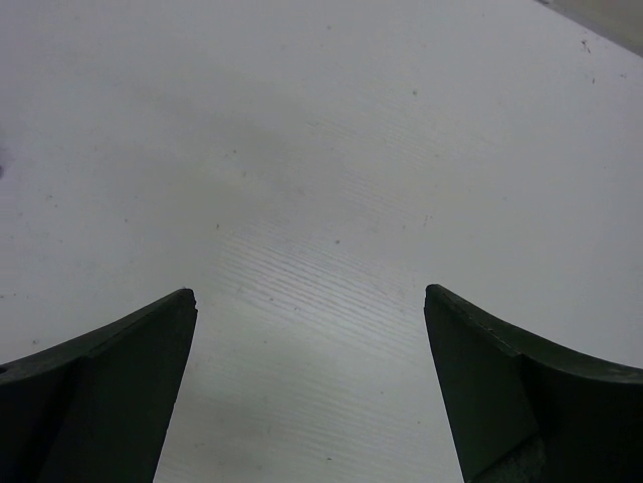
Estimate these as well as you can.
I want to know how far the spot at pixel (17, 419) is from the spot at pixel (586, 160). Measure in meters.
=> around 0.438 meters
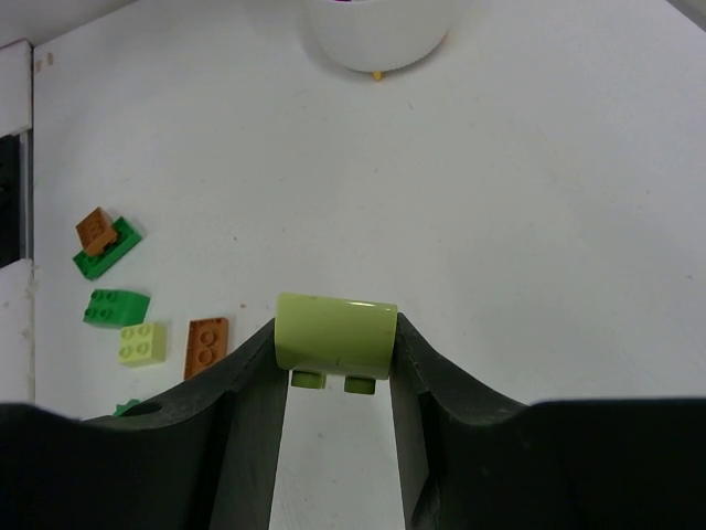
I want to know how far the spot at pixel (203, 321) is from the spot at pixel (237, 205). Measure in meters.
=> around 0.122 meters
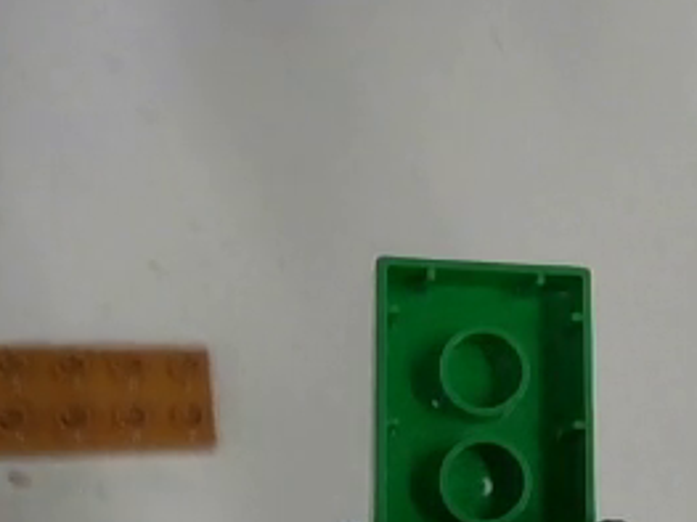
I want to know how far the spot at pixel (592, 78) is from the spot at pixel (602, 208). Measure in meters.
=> around 0.064 meters
